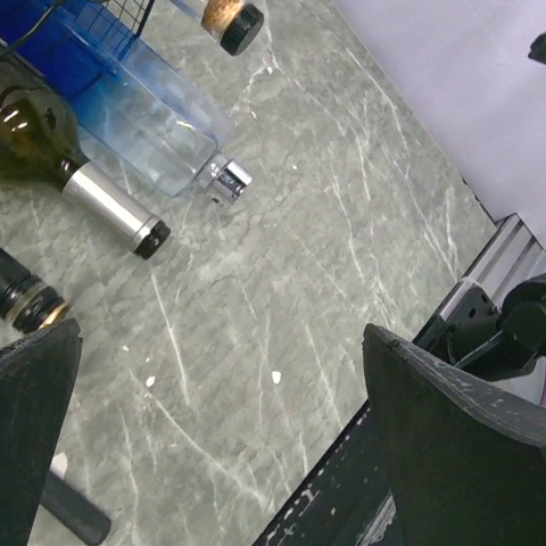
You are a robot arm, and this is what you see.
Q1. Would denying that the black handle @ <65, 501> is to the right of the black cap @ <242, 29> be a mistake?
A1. No.

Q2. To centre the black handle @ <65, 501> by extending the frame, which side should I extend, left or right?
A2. Left.

